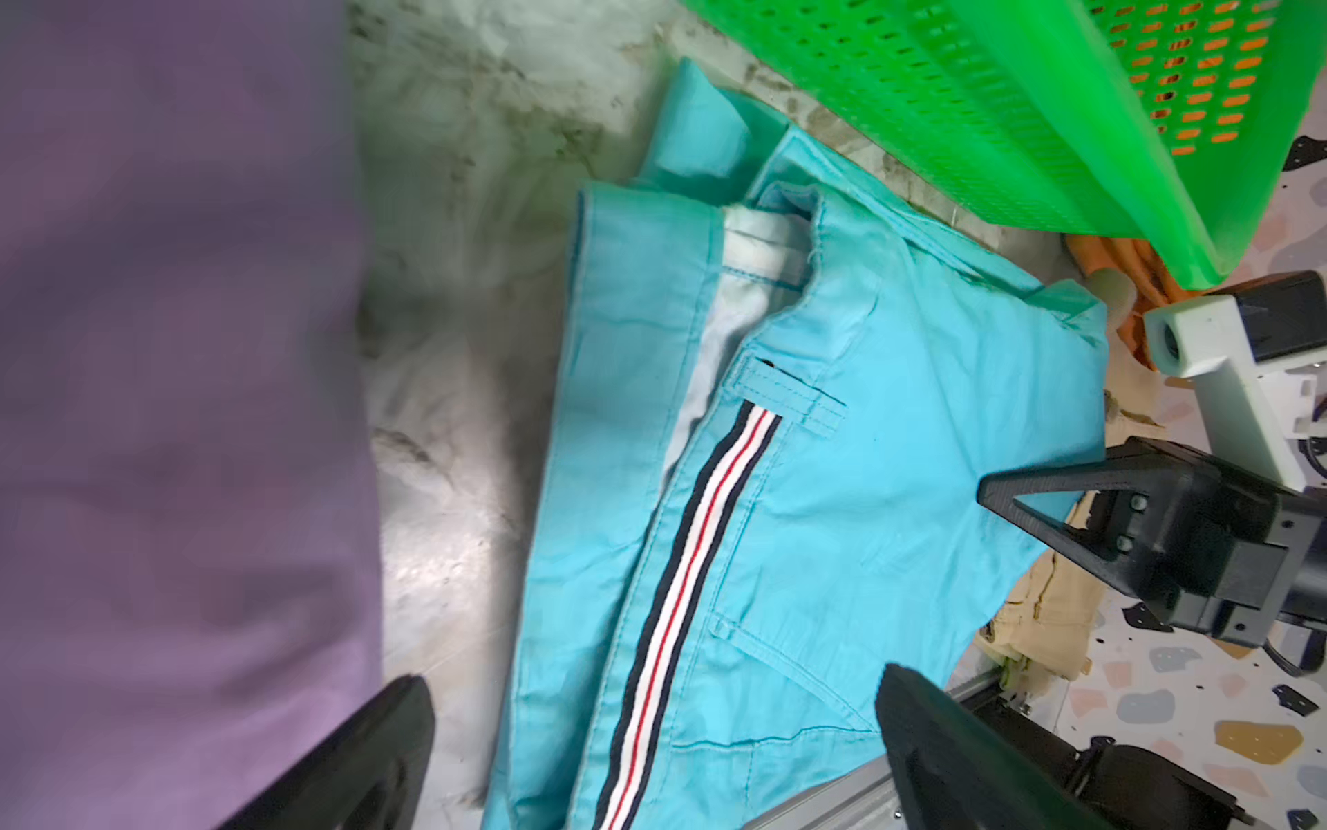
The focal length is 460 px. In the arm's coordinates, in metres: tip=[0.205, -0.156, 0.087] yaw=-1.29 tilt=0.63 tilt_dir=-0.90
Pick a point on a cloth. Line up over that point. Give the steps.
Cloth: at (735, 577)
Spot straight below the gripper: (557, 563)
Gap right in the image ≈ 0.066 m
Gap up in the image ≈ -0.023 m
Image right, in the arm's axes = (cos(yaw), sin(yaw)) = (cos(-1.29), sin(-1.29)) = (0.277, -0.961)
Image up, in the arm's axes = (-sin(yaw), cos(yaw)) = (0.961, 0.277)
Move = gap right × image right + gap up × image up = 0.066 × (0.277, -0.961) + (-0.023) × (0.961, 0.277) = (-0.004, -0.070) m
New position = tip + move = (0.205, -0.156) + (-0.004, -0.070) = (0.201, -0.226) m
Distance to move = √((-0.004)² + (-0.070)²) = 0.070 m
Already lined up (within 0.02 m)? 0.070 ≥ 0.02, so no
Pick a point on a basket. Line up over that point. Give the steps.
Basket: at (1108, 119)
Spot straight below the gripper: (557, 563)
Gap right in the image ≈ 0.104 m
Gap up in the image ≈ 0.108 m
Image right, in the arm's axes = (cos(yaw), sin(yaw)) = (cos(-1.29), sin(-1.29)) = (0.277, -0.961)
Image up, in the arm's axes = (-sin(yaw), cos(yaw)) = (0.961, 0.277)
Move = gap right × image right + gap up × image up = 0.104 × (0.277, -0.961) + 0.108 × (0.961, 0.277) = (0.133, -0.070) m
New position = tip + move = (0.205, -0.156) + (0.133, -0.070) = (0.338, -0.226) m
Distance to move = √(0.133² + (-0.070)²) = 0.150 m
Already lined up (within 0.02 m)? 0.150 ≥ 0.02, so no
